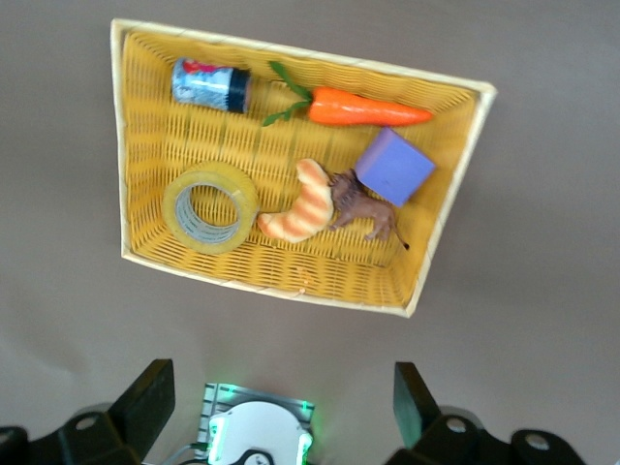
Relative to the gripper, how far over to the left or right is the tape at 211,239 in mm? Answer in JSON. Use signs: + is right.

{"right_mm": -117}

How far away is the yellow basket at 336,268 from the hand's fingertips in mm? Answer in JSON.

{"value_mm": 359}

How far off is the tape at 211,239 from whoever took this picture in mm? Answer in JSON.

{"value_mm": 486}

